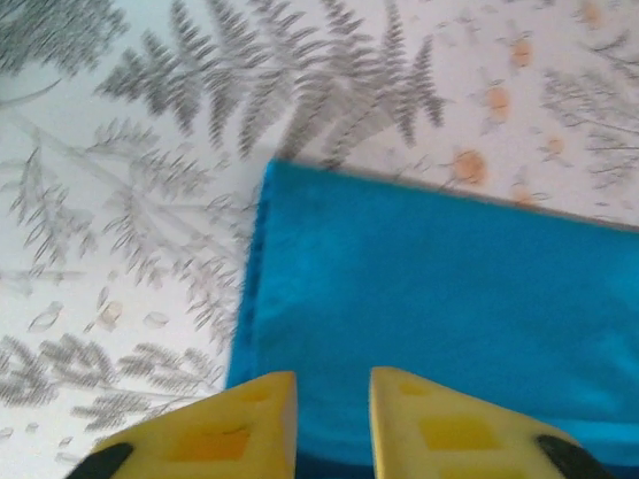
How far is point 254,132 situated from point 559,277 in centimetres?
16.9

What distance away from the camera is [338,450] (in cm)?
18.5

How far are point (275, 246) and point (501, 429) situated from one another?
0.13 m

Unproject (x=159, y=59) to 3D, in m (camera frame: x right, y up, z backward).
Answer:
(-0.068, 0.077, -0.188)

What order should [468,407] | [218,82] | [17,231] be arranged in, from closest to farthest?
[468,407] → [17,231] → [218,82]

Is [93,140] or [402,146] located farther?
[402,146]

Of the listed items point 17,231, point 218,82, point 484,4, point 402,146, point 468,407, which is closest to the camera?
point 468,407

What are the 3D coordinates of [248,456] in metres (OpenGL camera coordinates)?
(-0.010, -0.030, -0.063)

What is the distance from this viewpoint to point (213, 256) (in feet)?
0.61

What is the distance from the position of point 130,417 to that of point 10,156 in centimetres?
10.9

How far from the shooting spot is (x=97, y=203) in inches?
6.94

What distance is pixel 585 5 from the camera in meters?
0.26

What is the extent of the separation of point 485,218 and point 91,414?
0.19 m

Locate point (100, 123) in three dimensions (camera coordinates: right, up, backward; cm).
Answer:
(-8.8, 4.7, -17.9)

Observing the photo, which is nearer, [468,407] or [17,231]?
[468,407]

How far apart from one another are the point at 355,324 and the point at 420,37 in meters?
0.15

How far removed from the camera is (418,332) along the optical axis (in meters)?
0.20

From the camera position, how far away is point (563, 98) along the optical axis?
0.25 metres

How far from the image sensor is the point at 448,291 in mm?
210

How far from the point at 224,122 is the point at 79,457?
0.465 ft

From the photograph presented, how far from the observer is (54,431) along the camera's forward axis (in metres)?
0.16

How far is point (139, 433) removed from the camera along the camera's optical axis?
6.8cm

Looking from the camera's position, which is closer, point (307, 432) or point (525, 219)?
point (307, 432)
